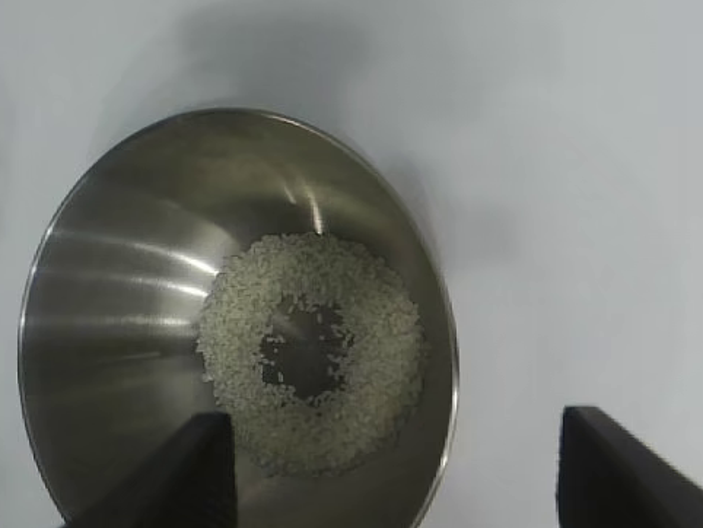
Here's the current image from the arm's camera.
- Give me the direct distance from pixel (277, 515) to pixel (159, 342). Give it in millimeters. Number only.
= 103
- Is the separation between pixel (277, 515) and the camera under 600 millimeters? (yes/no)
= yes
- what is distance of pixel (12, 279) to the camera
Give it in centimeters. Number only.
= 44.2
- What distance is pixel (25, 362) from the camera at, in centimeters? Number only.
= 33.1
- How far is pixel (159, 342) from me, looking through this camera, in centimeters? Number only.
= 37.6
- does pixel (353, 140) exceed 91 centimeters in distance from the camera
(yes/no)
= no
